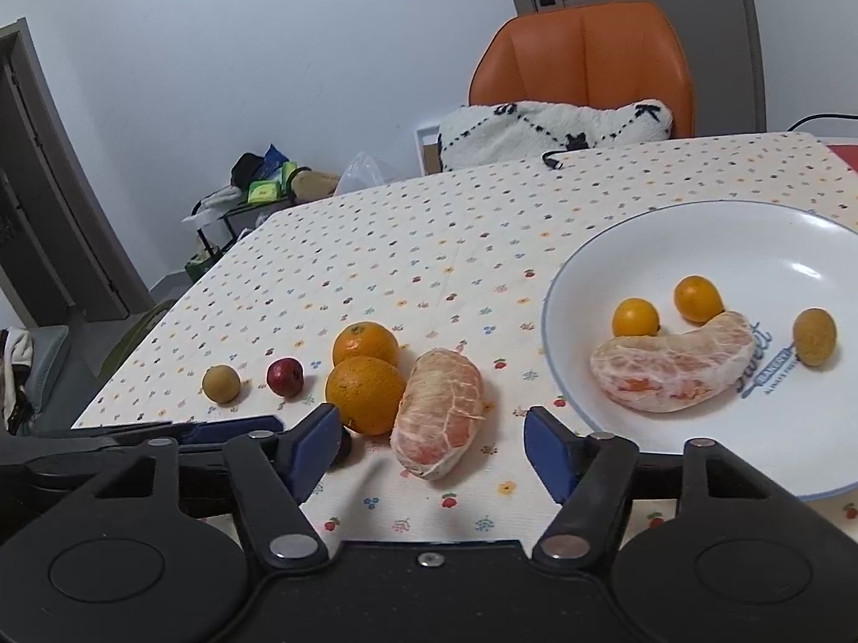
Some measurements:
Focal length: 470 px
Please report the distance between the lens and the white plate at [785, 277]. Answer in cm. Roughly is fine.

21 cm

In the real world, how wide is the whole orange at [364, 389], in cm? Roughly is fine.

4 cm

Looking at this photo, is the small brown-green round fruit at [223, 383] or the whole orange at [364, 389] farther from where the picture was taken?

The small brown-green round fruit

